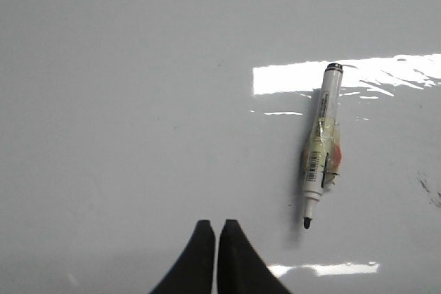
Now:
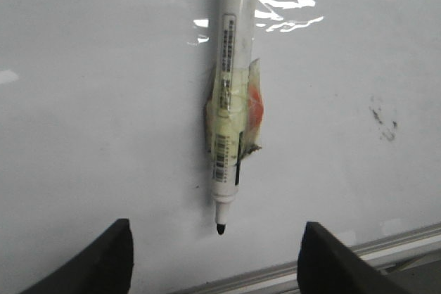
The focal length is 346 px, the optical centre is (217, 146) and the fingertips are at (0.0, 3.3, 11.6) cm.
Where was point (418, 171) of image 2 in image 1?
out of view
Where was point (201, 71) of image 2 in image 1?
[302, 131]
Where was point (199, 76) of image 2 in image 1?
[300, 134]
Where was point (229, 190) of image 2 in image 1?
[317, 188]
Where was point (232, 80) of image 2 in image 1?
[324, 121]
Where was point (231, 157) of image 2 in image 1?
[320, 165]
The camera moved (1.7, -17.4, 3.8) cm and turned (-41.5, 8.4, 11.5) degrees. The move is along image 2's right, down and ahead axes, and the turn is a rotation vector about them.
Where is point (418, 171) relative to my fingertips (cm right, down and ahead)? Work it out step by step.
Same point in image 1: out of view, so can't triangulate
Depth ≈ 21.2 cm
Right of the camera = (x - centre x) · depth / focal length = (418 - 217) · 21.2 / 346 = 12.3 cm
Down from the camera = (y - centre y) · depth / focal length = (171 - 146) · 21.2 / 346 = 1.5 cm
Offset = (right, down, depth) - fingertips = (12.3, 1.5, 21.2) - (0.0, 3.3, 11.6) = (12.3, -1.8, 9.6) cm
Between the fingers? no
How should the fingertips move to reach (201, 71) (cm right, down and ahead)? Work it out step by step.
Same point in image 1: (302, 131)
Lens distortion: small
Without the rotation = (302, 131) rotated by (41.5, -8.4, -11.5) degrees = (232, -202)
Shift in y = -202 - 71 = -273 px
Pixels from centre = -202 - 146 = -348 px
Depth = (focal length · move down - pixels from centre · move ahead) / shift = (346 · (-17.4) - (-348) · 3.8) / (-273) = (-6020.4 - (-1322.4)) / (-273) = -4698 / (-273) = 17.2 cm
Right of the camera = (x - centre x) · depth / focal length = (201 - 217) · 17.2 / 346 = -0.8 cm
Down from the camera = (y - centre y) · depth / focal length = (71 - 146) · 17.2 / 346 = -3.7 cm
Offset = (right, down, depth) - fingertips = (-0.8, -3.7, 17.2) - (0.0, 3.3, 11.6) = (-0.8, -7.0, 5.6) cm
Between the fingers? no
